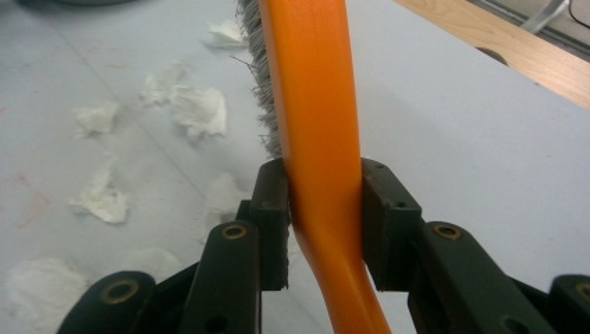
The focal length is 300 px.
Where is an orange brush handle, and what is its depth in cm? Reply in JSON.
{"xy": [306, 24], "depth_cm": 7.9}
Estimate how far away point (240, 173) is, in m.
0.24
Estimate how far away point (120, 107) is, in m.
0.27
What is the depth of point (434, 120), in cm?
26.4
